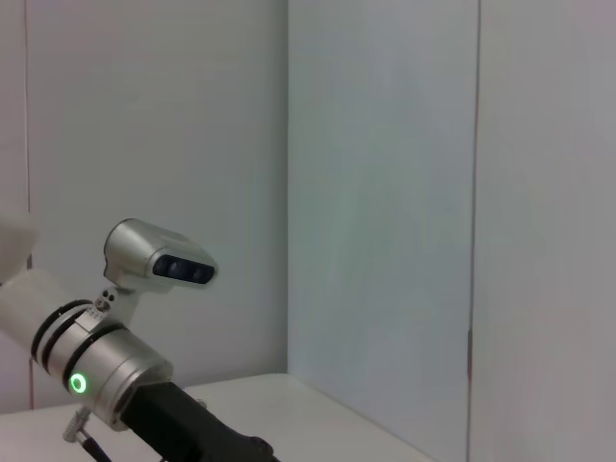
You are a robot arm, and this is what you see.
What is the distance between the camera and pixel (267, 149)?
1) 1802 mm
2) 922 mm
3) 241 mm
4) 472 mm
2

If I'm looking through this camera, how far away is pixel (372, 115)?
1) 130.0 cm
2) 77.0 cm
2

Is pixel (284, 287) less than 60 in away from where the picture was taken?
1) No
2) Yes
2

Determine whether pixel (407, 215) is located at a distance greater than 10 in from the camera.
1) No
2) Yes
2

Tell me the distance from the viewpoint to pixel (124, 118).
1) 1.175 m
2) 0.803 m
2

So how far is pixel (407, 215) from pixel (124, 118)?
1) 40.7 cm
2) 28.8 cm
1

